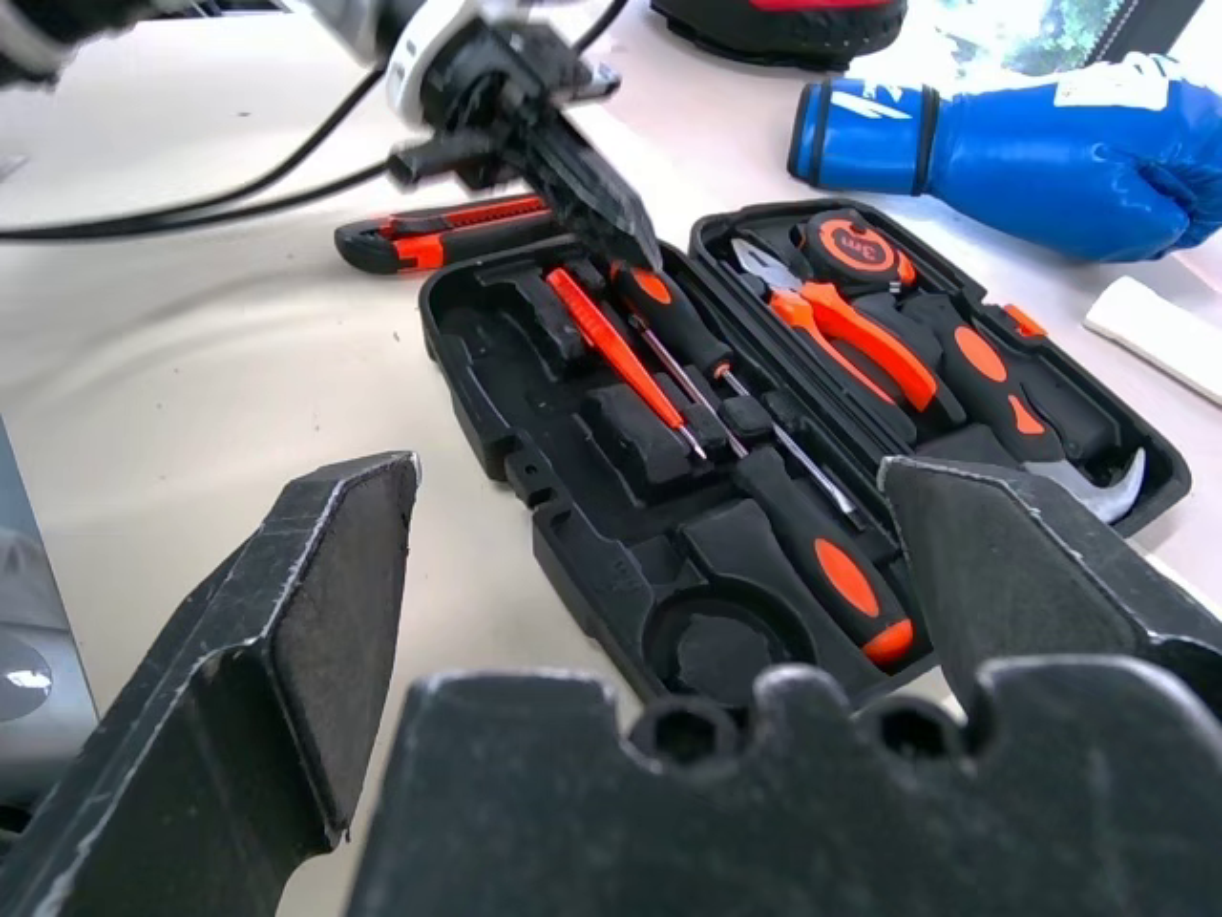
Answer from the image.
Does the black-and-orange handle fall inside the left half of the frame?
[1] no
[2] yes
1
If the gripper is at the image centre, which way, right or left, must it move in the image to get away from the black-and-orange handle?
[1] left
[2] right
1
